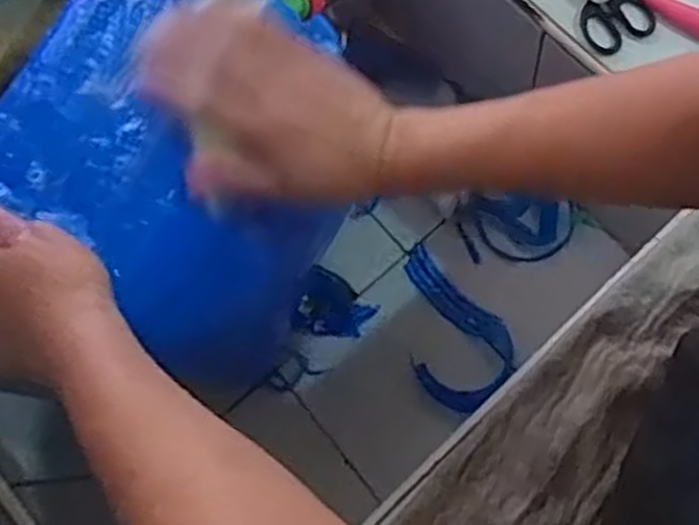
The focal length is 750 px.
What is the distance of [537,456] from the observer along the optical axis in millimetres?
536

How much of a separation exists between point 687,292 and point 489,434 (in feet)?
0.594

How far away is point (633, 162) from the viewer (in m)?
0.418

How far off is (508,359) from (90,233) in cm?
49.4

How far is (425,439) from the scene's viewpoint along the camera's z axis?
0.838 meters

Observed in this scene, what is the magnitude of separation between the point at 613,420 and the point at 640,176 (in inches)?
7.93

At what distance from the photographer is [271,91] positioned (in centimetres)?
49.7

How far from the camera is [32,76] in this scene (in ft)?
1.780

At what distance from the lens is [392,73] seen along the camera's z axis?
0.984m

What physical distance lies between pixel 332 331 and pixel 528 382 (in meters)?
0.378

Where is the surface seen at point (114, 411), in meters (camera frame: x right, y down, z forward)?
(-0.111, 0.070, 0.403)

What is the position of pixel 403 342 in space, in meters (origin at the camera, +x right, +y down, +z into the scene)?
(0.067, 0.088, 0.869)

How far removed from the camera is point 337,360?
34.88 inches

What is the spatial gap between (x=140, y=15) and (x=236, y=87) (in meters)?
0.110

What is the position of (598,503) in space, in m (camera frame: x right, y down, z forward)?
(0.177, 0.166, 0.526)

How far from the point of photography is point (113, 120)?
52.4 centimetres

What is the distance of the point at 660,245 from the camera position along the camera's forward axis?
554 millimetres

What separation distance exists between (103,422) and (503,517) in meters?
0.273
